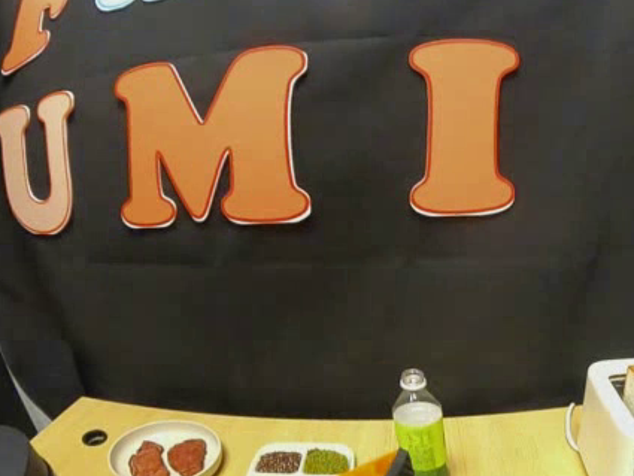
**Question:** Is a plate in the frame?
**Answer:** Yes

**Question:** Please tell me the depth of the spot at pixel x=188, y=451 as seen from the camera.
**Answer:** ~70.8 cm

**Question:** Depth of the spot at pixel x=228, y=145 from the viewer?
**Answer:** ~76.6 cm

**Question:** Locate the bottle and estimate the distance from the camera (centimeters).
**Answer:** x=421, y=430, 51.9 cm

